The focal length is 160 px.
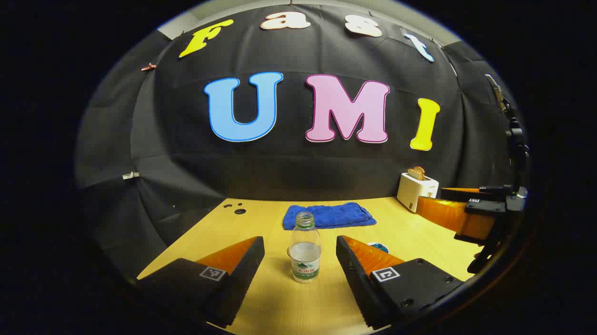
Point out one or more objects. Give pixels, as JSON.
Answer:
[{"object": "counter", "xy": [259, 303]}, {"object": "water bottle", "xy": [304, 248]}]

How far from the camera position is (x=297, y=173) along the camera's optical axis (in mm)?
650

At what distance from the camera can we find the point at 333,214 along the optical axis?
1.886ft

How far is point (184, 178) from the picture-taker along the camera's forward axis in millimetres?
610

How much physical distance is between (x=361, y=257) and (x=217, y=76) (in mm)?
754

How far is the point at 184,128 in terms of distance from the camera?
1.775 feet

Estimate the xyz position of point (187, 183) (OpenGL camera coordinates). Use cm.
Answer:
(-55.2, -8.6, -61.9)

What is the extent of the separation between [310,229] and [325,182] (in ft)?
1.501

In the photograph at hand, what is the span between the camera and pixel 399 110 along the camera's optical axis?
0.539m

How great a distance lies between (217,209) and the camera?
0.625 m

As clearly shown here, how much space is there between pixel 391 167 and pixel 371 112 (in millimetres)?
316

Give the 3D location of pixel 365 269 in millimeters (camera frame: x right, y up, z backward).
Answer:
(46, -80, -77)

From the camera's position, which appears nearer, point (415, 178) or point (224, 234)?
point (224, 234)

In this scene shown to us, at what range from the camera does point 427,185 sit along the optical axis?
48.8cm

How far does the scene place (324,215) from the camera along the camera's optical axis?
572 mm

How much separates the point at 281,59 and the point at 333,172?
58.9 cm

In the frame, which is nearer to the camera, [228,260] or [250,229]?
[228,260]

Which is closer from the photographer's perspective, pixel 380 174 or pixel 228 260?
pixel 228 260
